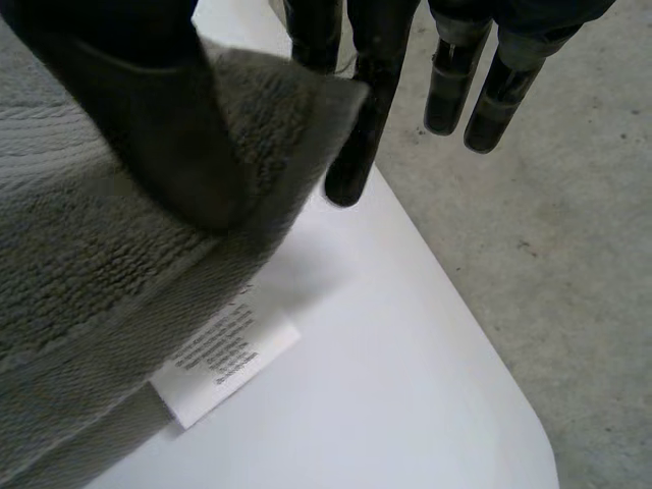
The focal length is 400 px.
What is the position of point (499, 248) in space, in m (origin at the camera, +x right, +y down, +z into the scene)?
(0.237, 0.009, 0.534)

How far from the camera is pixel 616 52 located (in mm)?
454

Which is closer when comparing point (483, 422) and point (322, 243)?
point (322, 243)

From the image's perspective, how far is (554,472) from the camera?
0.468 metres

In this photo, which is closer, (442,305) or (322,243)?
(322,243)

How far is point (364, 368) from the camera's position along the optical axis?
255 millimetres

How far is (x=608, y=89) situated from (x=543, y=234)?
0.598 ft

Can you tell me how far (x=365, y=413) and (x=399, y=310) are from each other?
14.1 cm

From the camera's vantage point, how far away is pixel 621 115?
0.459 metres

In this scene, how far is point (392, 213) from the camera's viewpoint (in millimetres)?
516

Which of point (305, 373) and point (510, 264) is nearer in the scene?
point (305, 373)

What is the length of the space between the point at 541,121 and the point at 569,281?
0.670ft

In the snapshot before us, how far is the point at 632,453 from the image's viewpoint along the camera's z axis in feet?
1.644

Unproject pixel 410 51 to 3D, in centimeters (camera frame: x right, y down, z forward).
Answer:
(12.0, -26.0, 54.6)

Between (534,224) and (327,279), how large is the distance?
1.167 feet

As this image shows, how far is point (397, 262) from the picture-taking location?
1.398 ft

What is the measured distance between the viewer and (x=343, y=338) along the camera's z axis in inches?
10.07

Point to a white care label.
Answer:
(225, 357)
